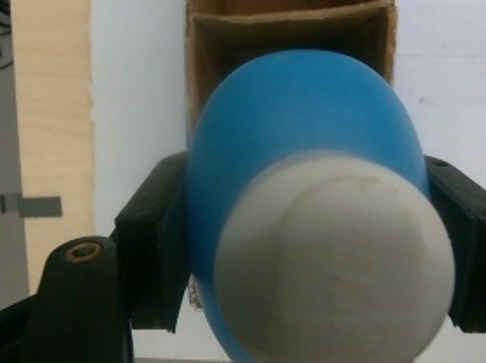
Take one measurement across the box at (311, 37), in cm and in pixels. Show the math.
Actual size ≈ 9.6 cm
Endpoints: (186, 37), (393, 37)
Size in the image = 393 − 186 = 207 px
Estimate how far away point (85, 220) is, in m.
0.380
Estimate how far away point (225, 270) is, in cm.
6.2
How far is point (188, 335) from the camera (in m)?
0.371
